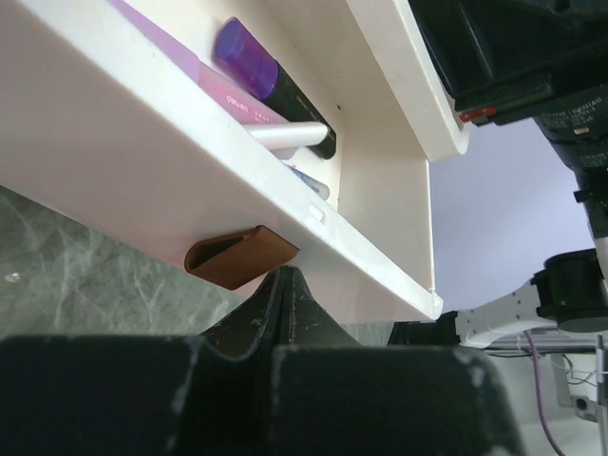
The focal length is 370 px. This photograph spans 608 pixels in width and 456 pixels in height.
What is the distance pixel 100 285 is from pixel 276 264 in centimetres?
20.6

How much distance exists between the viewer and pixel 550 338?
892 mm

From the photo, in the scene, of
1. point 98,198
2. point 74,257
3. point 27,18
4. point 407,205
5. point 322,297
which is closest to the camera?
point 27,18

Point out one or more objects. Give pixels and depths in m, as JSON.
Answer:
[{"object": "drawer handle", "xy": [237, 258], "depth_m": 0.127}]

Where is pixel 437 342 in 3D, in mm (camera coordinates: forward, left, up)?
(718, -262, -218)

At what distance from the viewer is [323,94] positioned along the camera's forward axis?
282 millimetres

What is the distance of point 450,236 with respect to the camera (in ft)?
3.12

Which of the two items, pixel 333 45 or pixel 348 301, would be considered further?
pixel 333 45

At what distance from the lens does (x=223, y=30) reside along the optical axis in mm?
196

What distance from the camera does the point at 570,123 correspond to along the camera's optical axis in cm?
22.0

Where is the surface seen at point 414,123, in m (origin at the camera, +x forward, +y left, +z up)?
(0.213, -0.064, 0.061)

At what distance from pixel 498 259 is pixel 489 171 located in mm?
236

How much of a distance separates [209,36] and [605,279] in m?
0.49

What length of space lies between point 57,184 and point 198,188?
0.04 metres

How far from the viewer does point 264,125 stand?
7.24 inches

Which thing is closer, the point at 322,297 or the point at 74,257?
the point at 322,297

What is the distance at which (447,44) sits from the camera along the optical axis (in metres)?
0.20

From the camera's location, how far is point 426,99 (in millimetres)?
196
